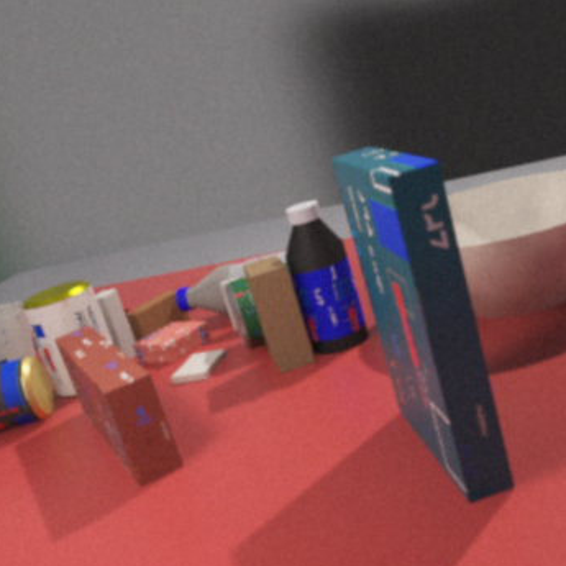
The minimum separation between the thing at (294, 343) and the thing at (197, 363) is 6 cm.
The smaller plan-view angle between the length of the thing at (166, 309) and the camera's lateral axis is 52 deg.
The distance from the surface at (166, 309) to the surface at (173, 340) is 12 cm.
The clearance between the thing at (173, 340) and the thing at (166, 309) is 3 cm.
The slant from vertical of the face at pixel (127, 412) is 0 deg.
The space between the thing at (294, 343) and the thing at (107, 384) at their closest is 13 cm.
